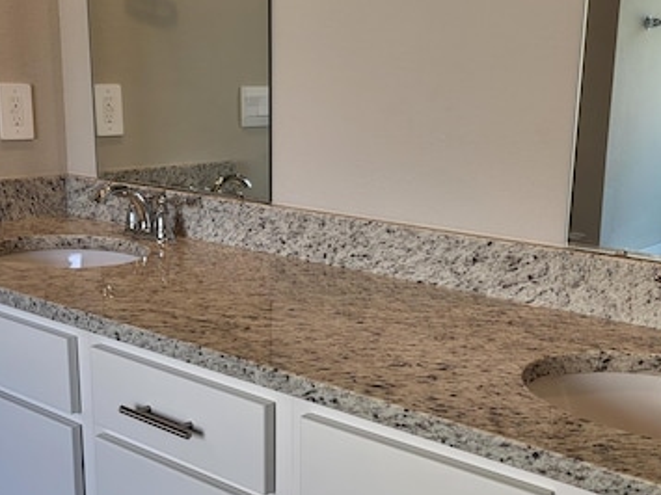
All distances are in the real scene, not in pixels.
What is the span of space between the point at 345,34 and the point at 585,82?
505 mm

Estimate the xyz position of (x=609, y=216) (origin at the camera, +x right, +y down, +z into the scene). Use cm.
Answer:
(44, -5, 144)

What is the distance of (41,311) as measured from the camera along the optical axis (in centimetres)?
153

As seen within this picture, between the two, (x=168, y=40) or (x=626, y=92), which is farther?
(x=168, y=40)

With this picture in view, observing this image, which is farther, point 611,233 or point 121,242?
point 121,242

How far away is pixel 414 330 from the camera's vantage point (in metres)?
1.36

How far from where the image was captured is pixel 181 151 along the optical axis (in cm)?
214

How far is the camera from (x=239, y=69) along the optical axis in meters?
1.96

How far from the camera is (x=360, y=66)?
5.73 feet

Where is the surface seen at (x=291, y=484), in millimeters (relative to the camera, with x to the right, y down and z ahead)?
(-52, 314, 1204)

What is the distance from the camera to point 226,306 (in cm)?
149

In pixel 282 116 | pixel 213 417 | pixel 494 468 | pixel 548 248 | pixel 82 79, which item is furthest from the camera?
pixel 82 79

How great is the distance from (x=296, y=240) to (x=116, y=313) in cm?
53

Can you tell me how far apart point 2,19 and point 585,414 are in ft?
5.48

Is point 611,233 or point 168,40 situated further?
point 168,40

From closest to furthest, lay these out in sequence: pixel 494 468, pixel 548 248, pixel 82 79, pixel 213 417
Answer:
pixel 494 468 → pixel 213 417 → pixel 548 248 → pixel 82 79

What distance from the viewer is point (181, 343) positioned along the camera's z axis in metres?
1.29

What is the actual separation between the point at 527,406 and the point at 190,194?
1213 mm

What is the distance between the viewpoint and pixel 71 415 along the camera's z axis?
154cm

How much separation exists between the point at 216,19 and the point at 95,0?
0.41 metres

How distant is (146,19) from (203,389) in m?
1.19

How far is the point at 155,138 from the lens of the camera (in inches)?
86.6

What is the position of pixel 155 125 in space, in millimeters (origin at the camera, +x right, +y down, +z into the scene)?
(-410, -284, 2201)
